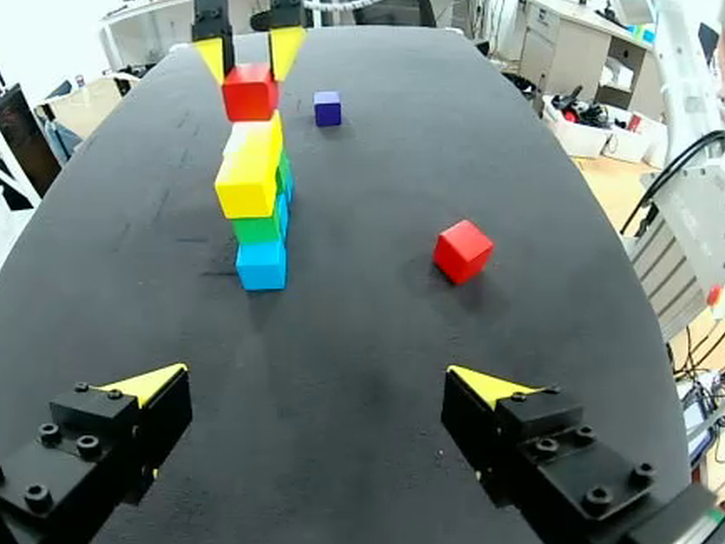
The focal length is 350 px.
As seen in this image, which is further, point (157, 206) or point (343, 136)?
point (343, 136)

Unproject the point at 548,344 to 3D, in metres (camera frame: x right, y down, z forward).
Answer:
(0.139, 0.055, 0.231)

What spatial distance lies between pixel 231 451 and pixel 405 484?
0.105 metres

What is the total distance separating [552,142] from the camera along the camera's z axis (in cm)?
38.9

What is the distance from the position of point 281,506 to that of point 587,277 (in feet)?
0.952

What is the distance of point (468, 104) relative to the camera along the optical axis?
0.433 metres

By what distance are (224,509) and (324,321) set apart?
144mm

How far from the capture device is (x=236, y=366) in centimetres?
21.8

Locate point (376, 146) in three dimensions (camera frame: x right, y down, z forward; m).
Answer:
(0.018, -0.135, 0.364)

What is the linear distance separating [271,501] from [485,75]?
0.623 meters

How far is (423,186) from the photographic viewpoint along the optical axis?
1.068 feet

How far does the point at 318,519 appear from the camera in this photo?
16.4 centimetres

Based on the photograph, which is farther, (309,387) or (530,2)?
(530,2)

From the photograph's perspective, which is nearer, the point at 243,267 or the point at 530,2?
the point at 243,267

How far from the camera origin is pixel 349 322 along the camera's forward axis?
0.241m

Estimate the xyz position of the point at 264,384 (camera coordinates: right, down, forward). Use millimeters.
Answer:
(-61, 74, 213)

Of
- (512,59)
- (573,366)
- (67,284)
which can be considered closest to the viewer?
(573,366)

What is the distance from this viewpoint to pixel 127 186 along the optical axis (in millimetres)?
323

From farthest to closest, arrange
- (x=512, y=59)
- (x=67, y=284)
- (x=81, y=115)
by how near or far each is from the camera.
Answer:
(x=512, y=59) > (x=81, y=115) > (x=67, y=284)

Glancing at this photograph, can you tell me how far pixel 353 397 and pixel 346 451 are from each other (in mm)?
35

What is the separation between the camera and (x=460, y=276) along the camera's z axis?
9.83 inches

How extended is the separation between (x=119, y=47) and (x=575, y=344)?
3464 millimetres

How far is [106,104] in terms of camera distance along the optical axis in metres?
0.910
